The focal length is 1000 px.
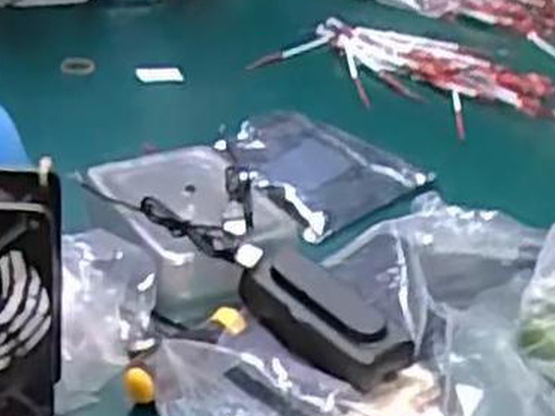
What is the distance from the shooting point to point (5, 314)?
48.2 cm

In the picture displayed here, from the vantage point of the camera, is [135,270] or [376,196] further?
[376,196]

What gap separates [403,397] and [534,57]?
63.6cm

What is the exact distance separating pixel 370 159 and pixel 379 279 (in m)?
0.231

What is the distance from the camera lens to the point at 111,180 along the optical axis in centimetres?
67.1

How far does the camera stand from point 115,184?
667 millimetres

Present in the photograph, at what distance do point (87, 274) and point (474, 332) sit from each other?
239 millimetres

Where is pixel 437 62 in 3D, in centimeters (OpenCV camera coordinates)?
(15.8, -14.4, 99.2)

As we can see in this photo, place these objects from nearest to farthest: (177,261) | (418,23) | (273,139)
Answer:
(177,261) < (273,139) < (418,23)

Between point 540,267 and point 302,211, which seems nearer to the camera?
point 540,267

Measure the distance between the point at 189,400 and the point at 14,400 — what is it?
0.103 metres

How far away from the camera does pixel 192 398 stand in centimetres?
53.2

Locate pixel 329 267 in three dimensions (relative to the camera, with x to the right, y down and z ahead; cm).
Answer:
(3.3, 3.8, 64.0)

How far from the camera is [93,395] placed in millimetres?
527

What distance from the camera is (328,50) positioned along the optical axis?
1048 millimetres

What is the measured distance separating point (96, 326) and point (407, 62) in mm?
551

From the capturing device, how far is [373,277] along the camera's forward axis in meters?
0.624

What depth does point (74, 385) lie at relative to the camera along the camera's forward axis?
1.692ft

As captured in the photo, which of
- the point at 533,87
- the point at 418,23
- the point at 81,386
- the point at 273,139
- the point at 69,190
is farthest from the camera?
the point at 418,23

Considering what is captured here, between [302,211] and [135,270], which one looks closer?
[135,270]

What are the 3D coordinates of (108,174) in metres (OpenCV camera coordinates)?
(-0.115, -0.023, 0.678)

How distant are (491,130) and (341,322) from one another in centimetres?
40.8

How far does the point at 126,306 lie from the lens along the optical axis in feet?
1.841
